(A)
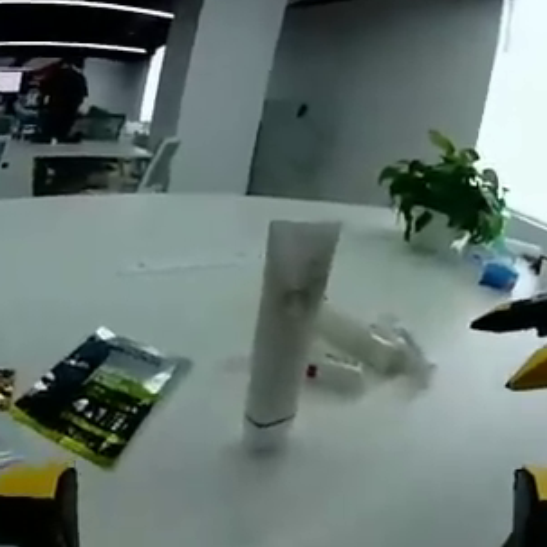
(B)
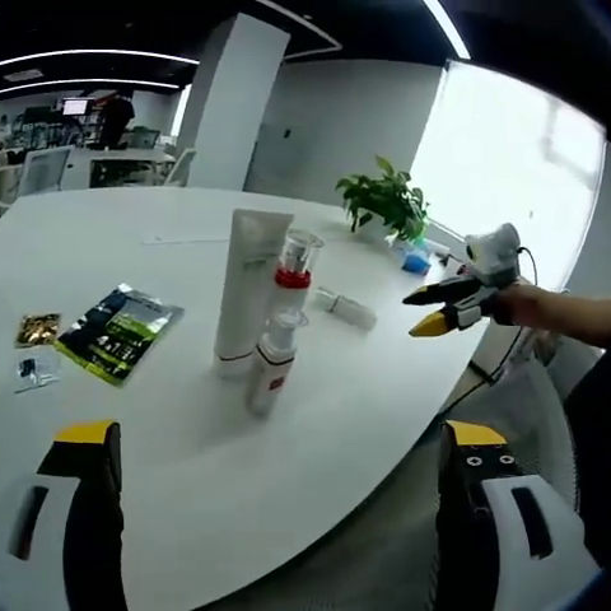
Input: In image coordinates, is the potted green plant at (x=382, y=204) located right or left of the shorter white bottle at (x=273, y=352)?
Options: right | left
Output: right
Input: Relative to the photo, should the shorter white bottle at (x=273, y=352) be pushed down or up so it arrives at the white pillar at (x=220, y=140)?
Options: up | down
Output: up
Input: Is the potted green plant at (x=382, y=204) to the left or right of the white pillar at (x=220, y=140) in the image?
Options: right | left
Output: right
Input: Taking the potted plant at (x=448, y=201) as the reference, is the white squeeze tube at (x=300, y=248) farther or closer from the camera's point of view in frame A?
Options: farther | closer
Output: closer
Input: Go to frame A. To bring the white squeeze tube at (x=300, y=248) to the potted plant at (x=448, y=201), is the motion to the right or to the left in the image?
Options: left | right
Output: right
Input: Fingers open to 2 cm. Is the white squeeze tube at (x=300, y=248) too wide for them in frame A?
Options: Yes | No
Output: Yes
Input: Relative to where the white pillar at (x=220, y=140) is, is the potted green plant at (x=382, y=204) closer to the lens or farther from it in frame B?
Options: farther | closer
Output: closer
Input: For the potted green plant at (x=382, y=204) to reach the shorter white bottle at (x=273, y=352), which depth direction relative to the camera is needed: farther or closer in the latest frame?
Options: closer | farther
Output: closer
